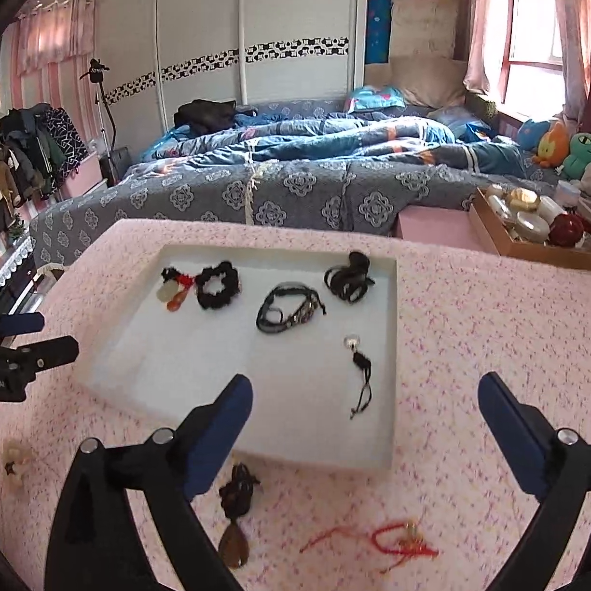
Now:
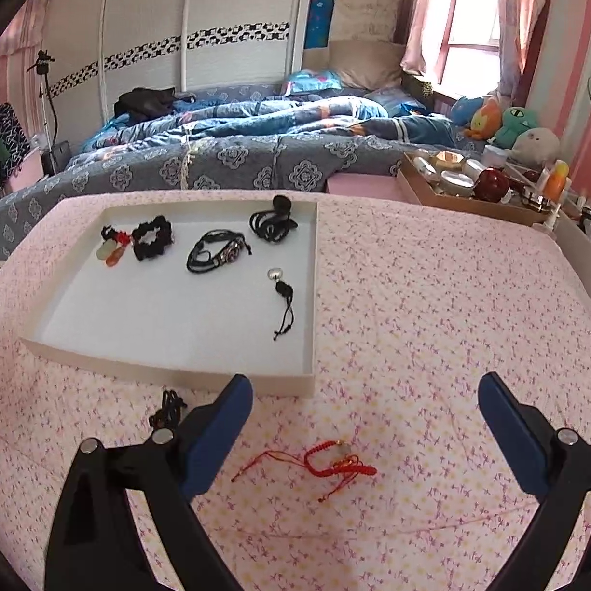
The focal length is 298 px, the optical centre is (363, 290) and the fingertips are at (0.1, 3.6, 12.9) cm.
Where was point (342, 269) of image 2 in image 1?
[421, 337]
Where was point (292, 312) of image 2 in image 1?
[370, 389]
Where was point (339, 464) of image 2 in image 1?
[404, 543]
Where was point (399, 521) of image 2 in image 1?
out of view
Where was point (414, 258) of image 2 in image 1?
[493, 324]
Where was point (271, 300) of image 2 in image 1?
[347, 371]
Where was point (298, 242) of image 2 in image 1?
[376, 303]
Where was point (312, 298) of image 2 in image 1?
[391, 374]
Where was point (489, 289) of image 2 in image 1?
[563, 359]
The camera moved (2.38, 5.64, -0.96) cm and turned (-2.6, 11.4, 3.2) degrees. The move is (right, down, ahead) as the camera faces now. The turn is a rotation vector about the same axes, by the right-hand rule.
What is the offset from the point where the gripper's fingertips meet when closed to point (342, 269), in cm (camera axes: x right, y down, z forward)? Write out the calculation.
Match in image 1: (421, 337)
Lens distortion: small
Without the rotation = (421, 337) rotated by (2.6, -11.4, -3.2) degrees = (363, 321)
Parallax in y = 321 - 269 = 52 px
Pixels from centre = 321 - 290 = 31 px
Depth = (focal length * move down - pixels from centre * move ahead) / parallax = (298 * 5.64 - 31 * (-0.96)) / 52 = (1680.72 - (-29.76)) / 52 = 1710.48 / 52 = 32.9 cm
Right of the camera = (x - centre x) * depth / focal length = (342 - 363) * 32.9 / 298 = -2.3 cm
Down from the camera = (y - centre y) * depth / focal length = (269 - 290) * 32.9 / 298 = -2.3 cm
Offset = (right, down, depth) - fingertips = (-2.3, -2.3, 32.9) - (0.1, 3.6, 12.9) = (-2.4, -5.9, 20.0) cm
Is that point where the fingertips would close? no
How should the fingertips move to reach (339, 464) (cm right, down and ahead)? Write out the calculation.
Match in image 1: (404, 543)
Lens distortion: too large to triangulate
Depth: about 17.8 cm
Right of the camera: about -1.7 cm
Down from the camera: about 11.9 cm
Offset = (right, down, depth) - fingertips = (-1.7, 11.9, 17.8) - (0.1, 3.6, 12.9) = (-1.8, 8.3, 4.9) cm
Is that point where the fingertips would close? no
